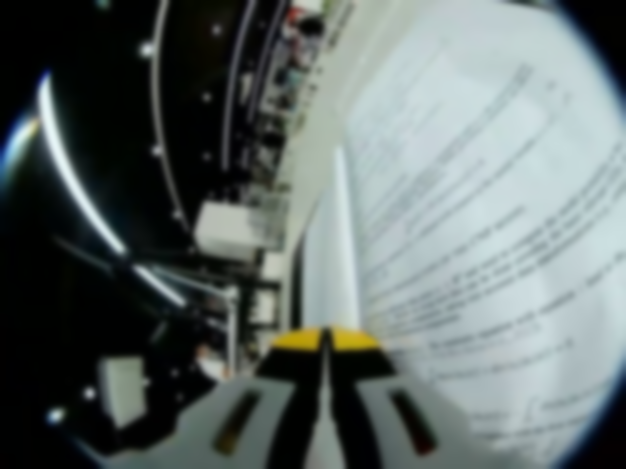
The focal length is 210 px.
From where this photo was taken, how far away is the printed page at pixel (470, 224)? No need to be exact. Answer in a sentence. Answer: In camera coordinates, the printed page at pixel (470, 224) has a depth of 6 centimetres.
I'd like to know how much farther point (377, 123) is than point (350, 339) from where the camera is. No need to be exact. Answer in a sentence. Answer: Relative to point (350, 339), point (377, 123) is further back by 3 centimetres.
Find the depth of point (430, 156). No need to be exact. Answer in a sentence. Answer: The range from the camera to point (430, 156) is 8 centimetres.
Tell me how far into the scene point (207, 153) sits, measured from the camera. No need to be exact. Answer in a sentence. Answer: The camera depth at point (207, 153) is 391 centimetres.
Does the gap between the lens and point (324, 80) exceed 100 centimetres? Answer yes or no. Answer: No
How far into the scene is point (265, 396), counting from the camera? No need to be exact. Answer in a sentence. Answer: Point (265, 396) sits 5 centimetres from the camera.
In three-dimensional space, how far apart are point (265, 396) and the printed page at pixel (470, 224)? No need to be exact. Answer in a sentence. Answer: The distance from point (265, 396) to the printed page at pixel (470, 224) is 9 centimetres.
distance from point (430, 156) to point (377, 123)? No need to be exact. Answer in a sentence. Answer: The distance separating point (430, 156) and point (377, 123) is roughly 7 centimetres.
